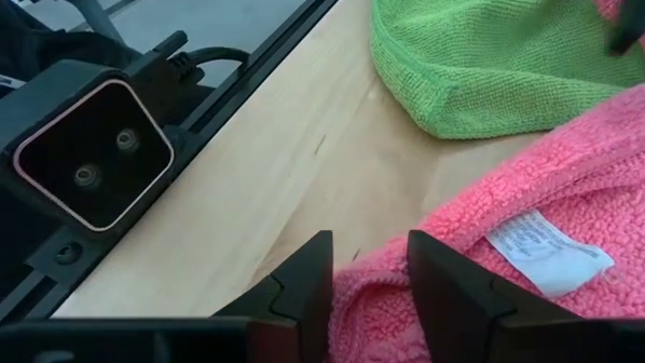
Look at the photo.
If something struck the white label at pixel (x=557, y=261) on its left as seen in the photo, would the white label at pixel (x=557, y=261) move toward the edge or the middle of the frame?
the edge
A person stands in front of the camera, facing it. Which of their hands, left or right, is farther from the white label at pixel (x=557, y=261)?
right
